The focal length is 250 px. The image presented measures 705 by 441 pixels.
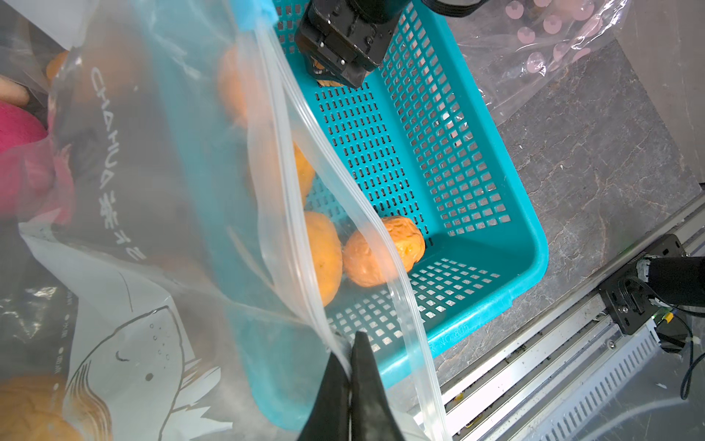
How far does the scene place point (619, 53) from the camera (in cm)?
50.2

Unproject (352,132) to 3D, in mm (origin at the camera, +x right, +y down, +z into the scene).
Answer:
(1, -94, 315)

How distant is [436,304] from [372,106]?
23.9 centimetres

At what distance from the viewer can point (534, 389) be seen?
30.7 cm

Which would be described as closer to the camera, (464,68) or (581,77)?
(464,68)

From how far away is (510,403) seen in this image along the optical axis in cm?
29.8

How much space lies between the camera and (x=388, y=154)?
1.052ft

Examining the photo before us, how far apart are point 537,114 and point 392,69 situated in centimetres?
27.5

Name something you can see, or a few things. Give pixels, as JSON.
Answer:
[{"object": "clear zipper bag", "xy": [151, 191]}]

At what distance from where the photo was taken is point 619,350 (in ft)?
1.137

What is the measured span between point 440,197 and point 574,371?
28.3 centimetres

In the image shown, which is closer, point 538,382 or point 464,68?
point 464,68

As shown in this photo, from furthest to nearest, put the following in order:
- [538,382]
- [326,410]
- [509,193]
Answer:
[538,382]
[509,193]
[326,410]

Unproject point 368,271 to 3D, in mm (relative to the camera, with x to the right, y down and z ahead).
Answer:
(16, 55, 241)

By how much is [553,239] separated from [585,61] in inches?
13.91

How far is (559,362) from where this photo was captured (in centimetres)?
32.4

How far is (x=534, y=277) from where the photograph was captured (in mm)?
210

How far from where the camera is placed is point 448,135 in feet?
0.877
